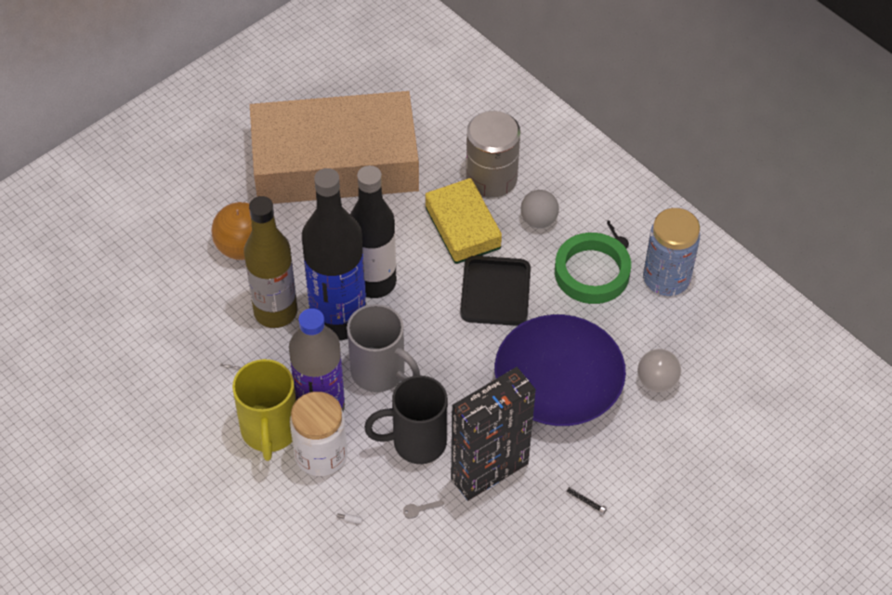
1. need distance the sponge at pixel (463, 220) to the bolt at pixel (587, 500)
0.45 m
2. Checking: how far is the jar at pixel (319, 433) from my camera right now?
2.06 m
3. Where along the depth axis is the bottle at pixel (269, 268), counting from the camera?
2.16 m
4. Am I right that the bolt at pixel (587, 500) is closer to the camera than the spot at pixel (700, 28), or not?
Yes
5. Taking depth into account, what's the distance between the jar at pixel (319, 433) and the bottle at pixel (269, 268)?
0.24 m
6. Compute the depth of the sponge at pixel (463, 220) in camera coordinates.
2.33 m
